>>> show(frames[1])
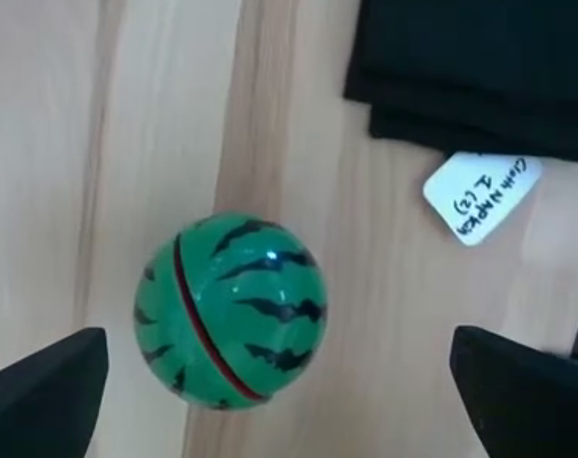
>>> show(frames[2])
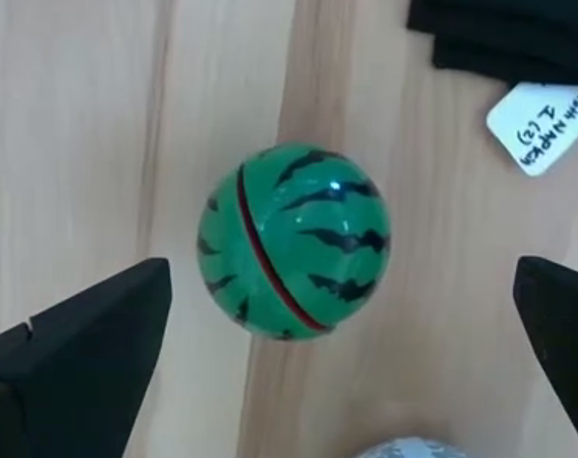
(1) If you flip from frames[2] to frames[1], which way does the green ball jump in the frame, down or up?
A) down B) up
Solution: A)
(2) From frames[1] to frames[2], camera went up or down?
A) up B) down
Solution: B)
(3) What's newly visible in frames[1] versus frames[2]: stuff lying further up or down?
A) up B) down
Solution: A)
